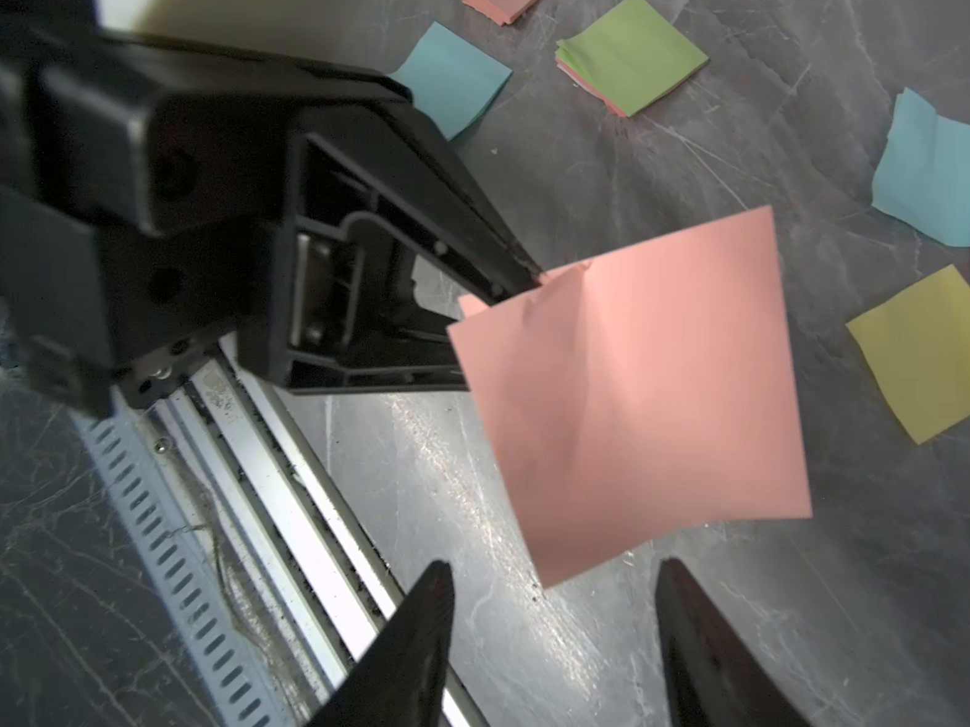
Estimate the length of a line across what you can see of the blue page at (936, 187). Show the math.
Real size ≈ 7.4 cm
Edges: (923, 232), (957, 121)
Apparent size = √((957 - 923)² + (232 - 121)²) = 116 px
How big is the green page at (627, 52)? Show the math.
Real size ≈ 7.3 cm
Edges: (594, 23), (669, 91)
Apparent size = √((669 - 594)² + (91 - 23)²) = 101 px
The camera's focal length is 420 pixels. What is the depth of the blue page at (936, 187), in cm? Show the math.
Distance = focal length · real size / apparent size = 420 · 7.4 / 116 = 26.8 cm
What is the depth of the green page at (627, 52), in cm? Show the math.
Distance = focal length · real size / apparent size = 420 · 7.3 / 101 = 30.4 cm
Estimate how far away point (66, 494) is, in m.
0.305
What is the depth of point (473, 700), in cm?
25.4
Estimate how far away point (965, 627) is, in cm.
22.8
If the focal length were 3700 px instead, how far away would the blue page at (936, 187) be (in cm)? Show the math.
Distance = focal length · real size / apparent size = 3700 · 7.4 / 116 = 236.0 cm
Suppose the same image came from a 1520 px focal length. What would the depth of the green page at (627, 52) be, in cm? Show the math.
Distance = focal length · real size / apparent size = 1520 · 7.3 / 101 = 109.9 cm
